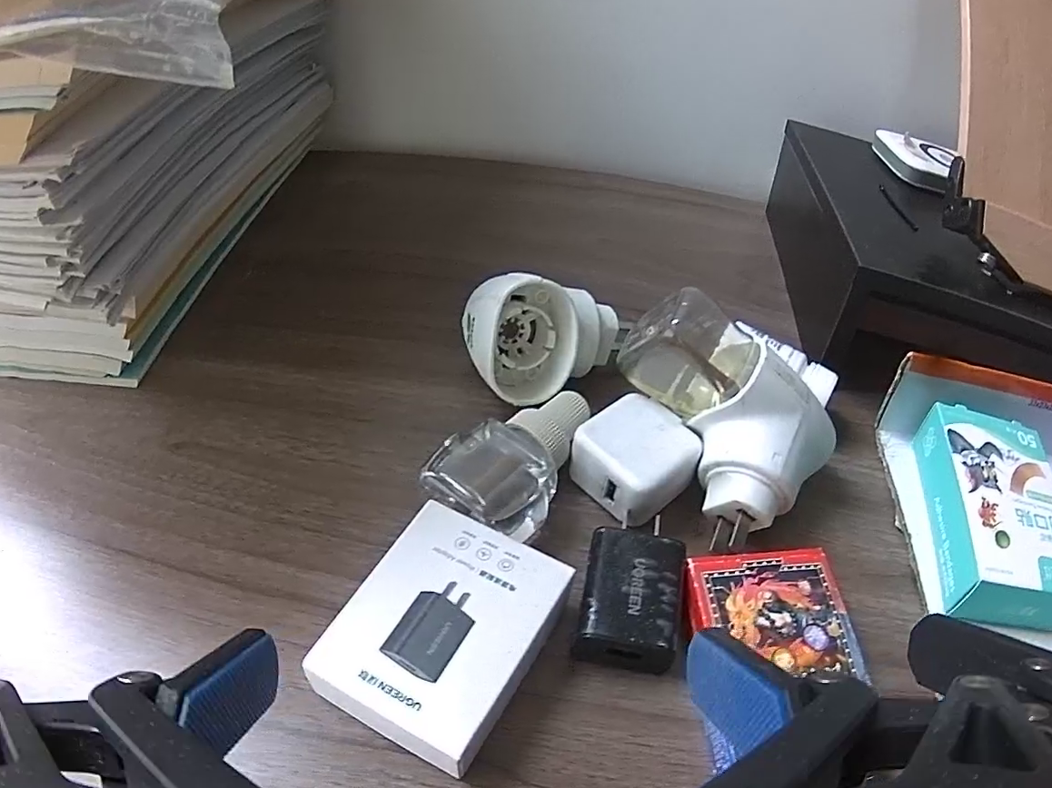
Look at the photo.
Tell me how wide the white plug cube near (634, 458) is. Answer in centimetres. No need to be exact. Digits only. 5
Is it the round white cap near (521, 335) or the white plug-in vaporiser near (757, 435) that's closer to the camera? white plug-in vaporiser
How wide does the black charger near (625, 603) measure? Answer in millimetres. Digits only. 35
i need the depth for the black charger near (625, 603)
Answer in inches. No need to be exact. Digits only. 9
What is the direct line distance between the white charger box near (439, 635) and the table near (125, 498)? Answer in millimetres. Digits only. 163
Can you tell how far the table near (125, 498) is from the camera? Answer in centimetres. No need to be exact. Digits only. 27
